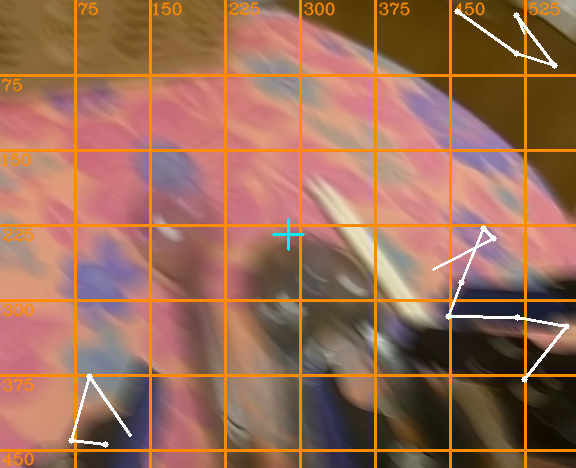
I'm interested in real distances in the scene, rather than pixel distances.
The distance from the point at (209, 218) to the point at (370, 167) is 0.114 metres.
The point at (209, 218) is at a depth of 0.202 metres.
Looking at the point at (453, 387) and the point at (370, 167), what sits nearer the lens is the point at (453, 387).
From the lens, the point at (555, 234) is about 0.304 metres away.
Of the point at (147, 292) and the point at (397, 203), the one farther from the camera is the point at (397, 203).
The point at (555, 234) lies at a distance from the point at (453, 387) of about 0.191 metres.
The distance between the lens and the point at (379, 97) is 0.340 metres.
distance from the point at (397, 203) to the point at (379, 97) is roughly 0.123 metres
